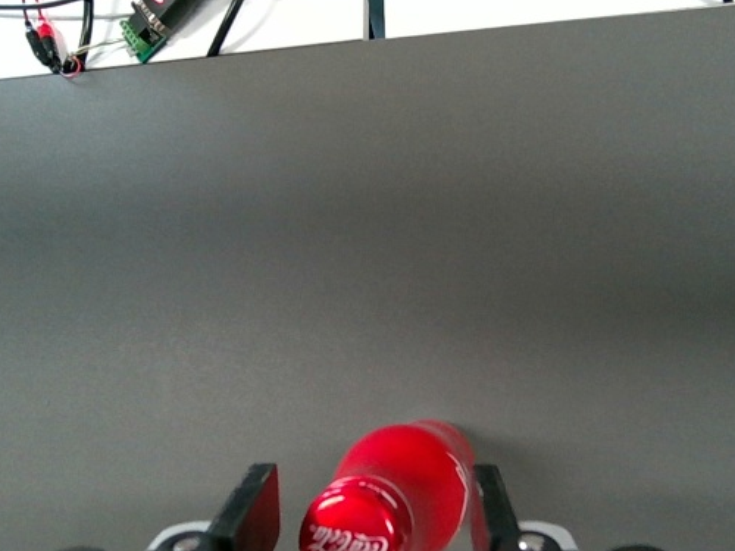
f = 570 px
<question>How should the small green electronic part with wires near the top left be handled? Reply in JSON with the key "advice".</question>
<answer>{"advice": "Switch off any power first, hold it gently by its edges, and avoid pulling on the wires."}</answer>
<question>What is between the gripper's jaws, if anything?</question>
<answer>A red bottle with white lettering.</answer>
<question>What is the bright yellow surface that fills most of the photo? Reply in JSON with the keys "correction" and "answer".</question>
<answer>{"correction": "The surface is dark grey, not bright yellow.", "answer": "It looks like a plain, flat tabletop or panel."}</answer>
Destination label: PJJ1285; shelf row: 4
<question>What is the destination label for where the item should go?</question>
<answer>The destination label is PJJ1285.</answer>
<question>The coke bottle located at x=384, y=512 and point x=509, y=341: which of them is farther from the lens?</question>
<answer>point x=509, y=341</answer>
